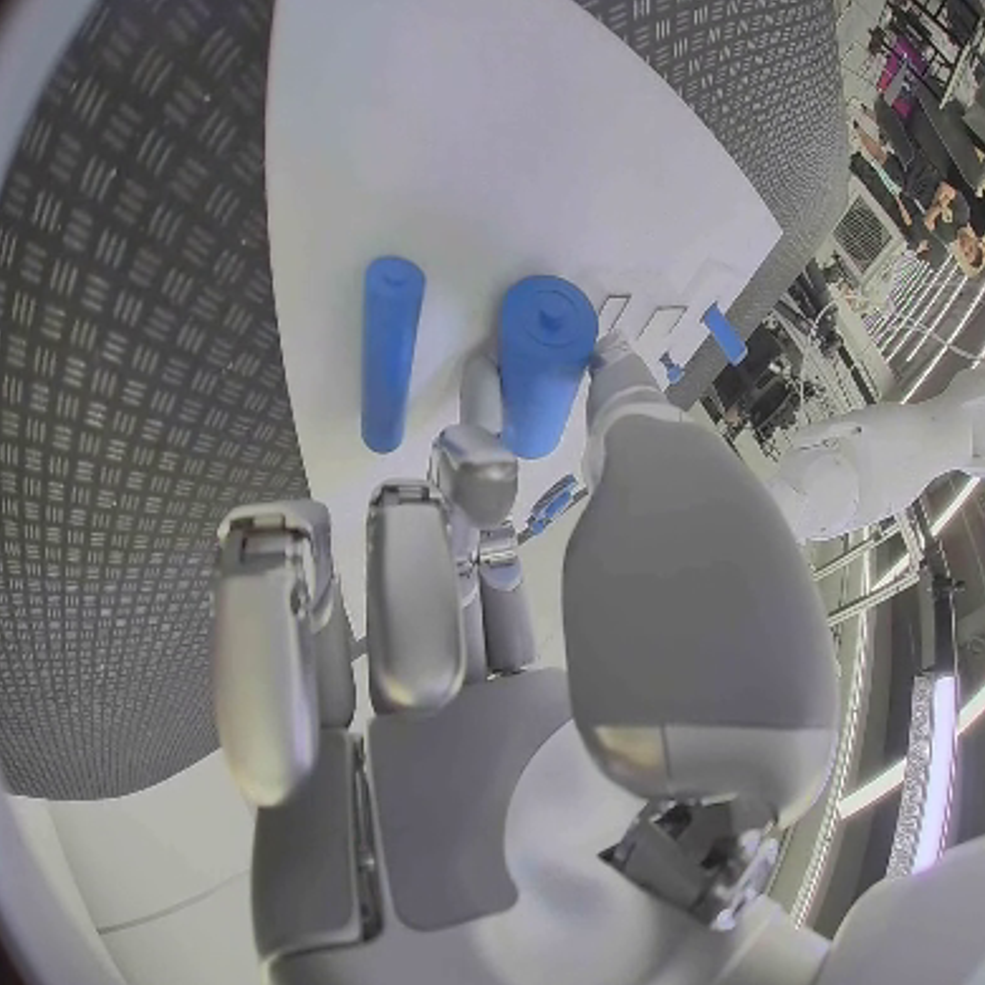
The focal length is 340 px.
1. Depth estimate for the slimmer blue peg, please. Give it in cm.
It's 7.4 cm away.
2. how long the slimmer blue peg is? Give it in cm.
It's about 4.7 cm long.
